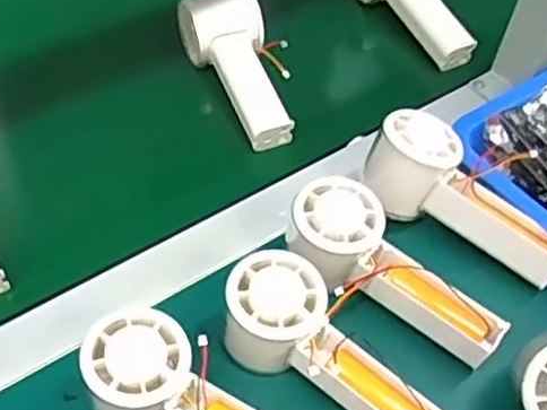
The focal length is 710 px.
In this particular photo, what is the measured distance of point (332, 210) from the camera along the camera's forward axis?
444 mm

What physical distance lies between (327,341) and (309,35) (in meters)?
0.688

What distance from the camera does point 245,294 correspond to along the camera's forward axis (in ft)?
1.311

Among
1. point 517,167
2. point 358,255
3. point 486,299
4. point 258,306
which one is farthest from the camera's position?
point 517,167

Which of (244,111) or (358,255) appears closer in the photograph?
(358,255)

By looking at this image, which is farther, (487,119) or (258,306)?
(487,119)

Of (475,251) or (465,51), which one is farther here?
(465,51)

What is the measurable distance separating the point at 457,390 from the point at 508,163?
18.9cm

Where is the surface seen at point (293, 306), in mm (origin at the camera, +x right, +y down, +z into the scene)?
(11, 58, 400)

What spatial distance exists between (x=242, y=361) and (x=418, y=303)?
0.377 feet

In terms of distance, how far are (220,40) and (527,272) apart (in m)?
0.302

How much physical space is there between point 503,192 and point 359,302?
0.428ft

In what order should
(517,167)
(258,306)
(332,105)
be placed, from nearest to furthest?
1. (258,306)
2. (517,167)
3. (332,105)

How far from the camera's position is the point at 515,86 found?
60.9cm

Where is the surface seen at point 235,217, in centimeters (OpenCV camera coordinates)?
(-2.8, 1.0, 52.7)

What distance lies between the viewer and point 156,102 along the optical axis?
1.119m

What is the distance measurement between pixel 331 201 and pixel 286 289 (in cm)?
7.2

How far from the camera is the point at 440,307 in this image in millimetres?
435

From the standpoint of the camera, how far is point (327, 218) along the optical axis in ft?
1.449

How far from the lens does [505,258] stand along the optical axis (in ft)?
1.585

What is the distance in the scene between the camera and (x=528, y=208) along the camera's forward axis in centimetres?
49.3

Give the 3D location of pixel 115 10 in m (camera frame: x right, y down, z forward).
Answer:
(-0.234, -0.286, 1.073)

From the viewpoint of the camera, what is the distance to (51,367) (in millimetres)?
417
